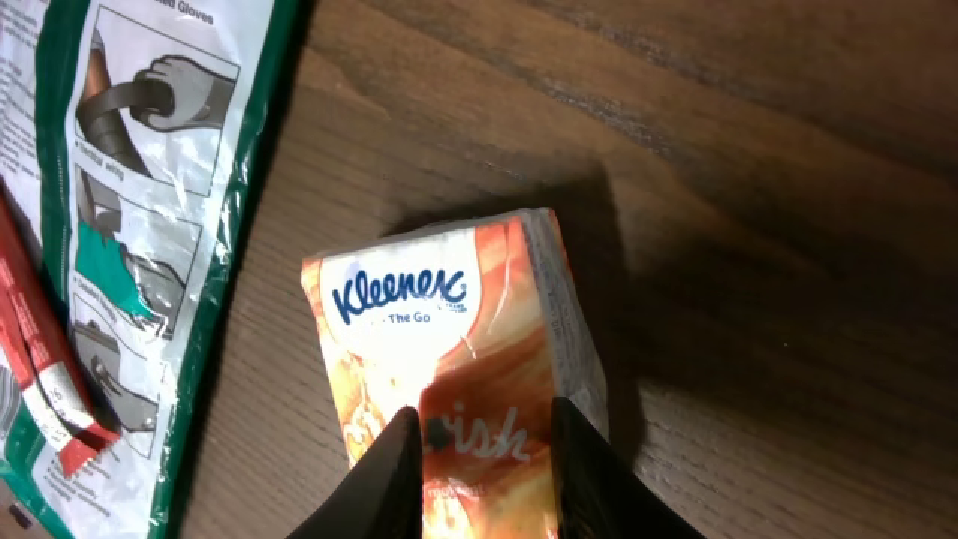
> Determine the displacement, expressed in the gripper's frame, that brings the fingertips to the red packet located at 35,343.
152 millimeters to the left, then 22 millimeters down, then 67 millimeters forward.
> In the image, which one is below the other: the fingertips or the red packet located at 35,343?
The fingertips.
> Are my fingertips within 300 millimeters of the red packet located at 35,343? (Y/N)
Y.
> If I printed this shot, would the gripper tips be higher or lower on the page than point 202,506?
Higher.
